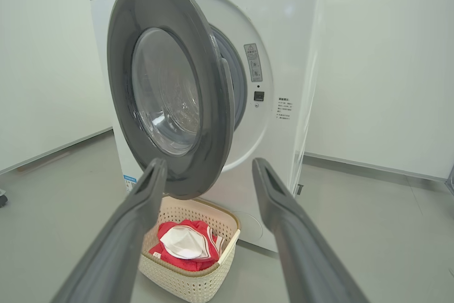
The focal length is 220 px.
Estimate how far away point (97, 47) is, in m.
0.63
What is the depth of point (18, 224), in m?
0.77
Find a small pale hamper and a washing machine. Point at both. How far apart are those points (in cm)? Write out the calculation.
Small pale hamper: at (193, 285), depth ~ 48.1 cm
Washing machine: at (207, 42), depth ~ 32.4 cm
Offset across the image ~ 44.3 cm
Depth offset = 48.1 - 32.4 = 15.7 cm
Total distance = sqrt(offset across the image**2 + depth offset**2) = sqrt(44.3**2 + 15.7**2) = 47.0 cm
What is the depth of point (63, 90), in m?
1.16
